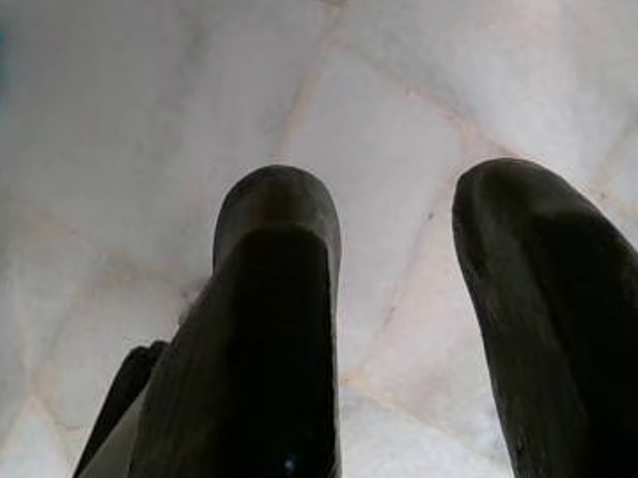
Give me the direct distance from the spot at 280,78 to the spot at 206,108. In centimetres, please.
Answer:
It's about 7.2 centimetres.
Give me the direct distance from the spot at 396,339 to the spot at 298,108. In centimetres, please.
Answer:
It's about 22.4 centimetres.
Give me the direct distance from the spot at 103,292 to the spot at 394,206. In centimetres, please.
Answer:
It's about 27.3 centimetres.
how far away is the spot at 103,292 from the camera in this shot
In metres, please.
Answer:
Its depth is about 0.647 metres.
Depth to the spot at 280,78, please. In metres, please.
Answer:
I'd estimate 0.627 metres.
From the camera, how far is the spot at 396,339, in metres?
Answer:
Approximately 0.658 metres.
